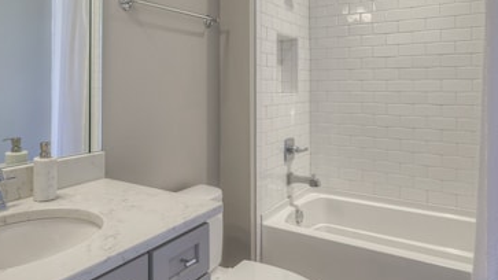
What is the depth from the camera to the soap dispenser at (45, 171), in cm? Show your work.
Edge pixels: (44, 140), (44, 202)
True size across the line of sight: about 18.6 cm
Apparent size = 202 - 140 = 62 px
Focal length: about 390 px
Distance = focal length * true size / apparent size = 390 * 18.6 / 62 = 117.0 cm
